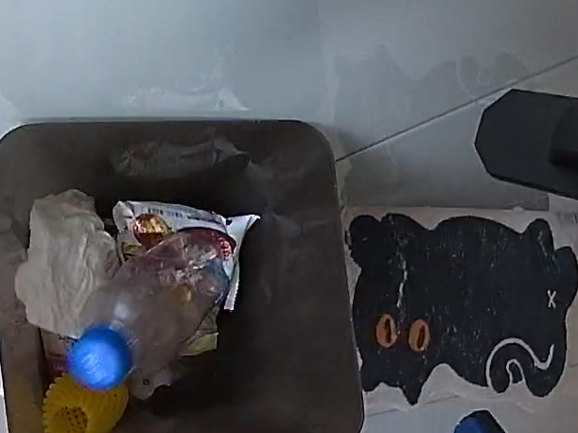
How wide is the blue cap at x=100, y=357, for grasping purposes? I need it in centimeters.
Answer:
3.6 centimeters
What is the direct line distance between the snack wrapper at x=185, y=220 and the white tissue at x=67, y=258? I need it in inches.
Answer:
3.6 inches
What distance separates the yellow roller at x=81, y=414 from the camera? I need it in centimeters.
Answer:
36.3 centimeters
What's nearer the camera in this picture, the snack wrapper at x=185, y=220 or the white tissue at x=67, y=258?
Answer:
the white tissue
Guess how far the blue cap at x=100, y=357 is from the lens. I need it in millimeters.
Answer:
291 millimeters
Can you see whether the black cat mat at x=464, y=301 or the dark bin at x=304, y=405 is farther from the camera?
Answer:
the black cat mat
